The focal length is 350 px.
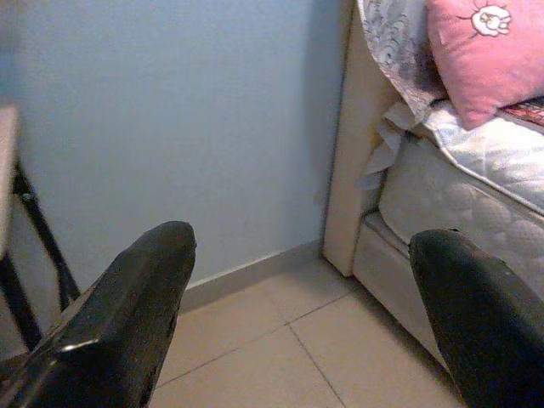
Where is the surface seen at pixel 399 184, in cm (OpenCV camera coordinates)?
(28.8, -5.0, 81.1)

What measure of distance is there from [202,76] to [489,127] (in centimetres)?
57.1

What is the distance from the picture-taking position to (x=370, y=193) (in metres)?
0.897

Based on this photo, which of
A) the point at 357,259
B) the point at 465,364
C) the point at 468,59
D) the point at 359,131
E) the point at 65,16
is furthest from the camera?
the point at 357,259

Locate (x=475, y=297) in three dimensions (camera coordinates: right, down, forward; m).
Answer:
(0.040, 0.019, 0.070)

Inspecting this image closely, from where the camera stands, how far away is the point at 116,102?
633mm

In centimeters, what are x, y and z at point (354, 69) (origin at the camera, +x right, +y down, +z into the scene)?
(17.4, -30.4, 77.0)

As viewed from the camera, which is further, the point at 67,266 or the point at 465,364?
the point at 67,266

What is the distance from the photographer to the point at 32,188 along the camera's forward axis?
2.076 feet

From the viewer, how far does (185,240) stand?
0.093 m

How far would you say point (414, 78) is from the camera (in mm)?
751

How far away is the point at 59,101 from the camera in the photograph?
58.6cm

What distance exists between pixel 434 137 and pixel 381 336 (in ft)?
1.775

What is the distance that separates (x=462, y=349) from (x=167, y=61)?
2.239ft

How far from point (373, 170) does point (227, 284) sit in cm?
53.1

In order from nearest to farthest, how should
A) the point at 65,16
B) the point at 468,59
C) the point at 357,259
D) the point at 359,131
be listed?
the point at 65,16 → the point at 468,59 → the point at 359,131 → the point at 357,259

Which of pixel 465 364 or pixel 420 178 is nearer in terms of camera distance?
pixel 465 364

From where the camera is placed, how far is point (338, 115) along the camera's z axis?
91.3cm

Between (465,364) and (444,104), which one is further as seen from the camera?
(444,104)

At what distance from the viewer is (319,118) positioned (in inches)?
35.13

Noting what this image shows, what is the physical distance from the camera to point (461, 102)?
681 millimetres

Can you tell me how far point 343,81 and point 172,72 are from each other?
397 millimetres
